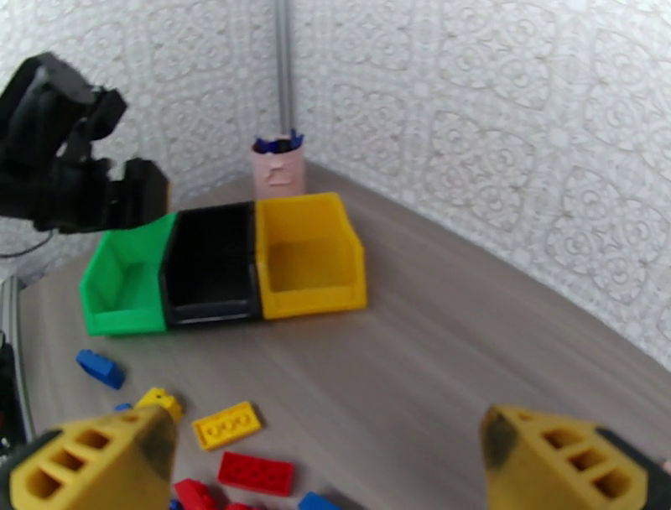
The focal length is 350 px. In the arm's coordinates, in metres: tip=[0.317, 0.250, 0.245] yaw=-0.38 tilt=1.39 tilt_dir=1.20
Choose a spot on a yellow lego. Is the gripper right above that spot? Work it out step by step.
Yellow lego: pixel (236, 422)
Spot straight below the gripper: below the picture
Error right in the picture ≈ -0.103 m
Error up in the picture ≈ 0.104 m
Picture right, in the arm's axes = (cos(yaw), sin(yaw)) = (cos(-0.38), sin(-0.38)) = (0.929, -0.371)
Picture up, in the arm's axes = (-sin(yaw), cos(yaw)) = (0.371, 0.929)
Move = error right × picture right + error up × picture up = -0.103 × (0.929, -0.371) + 0.104 × (0.371, 0.929) = (-0.057, 0.135) m
New position = tip + move = (0.317, 0.250) + (-0.057, 0.135) = (0.260, 0.385) m
Length of the move = √((-0.057)² + 0.135²) = 0.147 m
Lined up (within 0.02 m)? 0.147 ≥ 0.02, so no
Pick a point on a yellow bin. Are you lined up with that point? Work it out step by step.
Yellow bin: pixel (310, 269)
Spot straight below the gripper: below the picture
Error right in the picture ≈ -0.039 m
Error up in the picture ≈ 0.343 m
Picture right, in the arm's axes = (cos(yaw), sin(yaw)) = (cos(-0.38), sin(-0.38)) = (0.929, -0.371)
Picture up, in the arm's axes = (-sin(yaw), cos(yaw)) = (0.371, 0.929)
Move = error right × picture right + error up × picture up = -0.039 × (0.929, -0.371) + 0.343 × (0.371, 0.929) = (0.091, 0.333) m
New position = tip + move = (0.317, 0.250) + (0.091, 0.333) = (0.408, 0.583) m
Length of the move = √(0.091² + 0.333²) = 0.345 m
Lined up (within 0.02 m)? 0.345 ≥ 0.02, so no
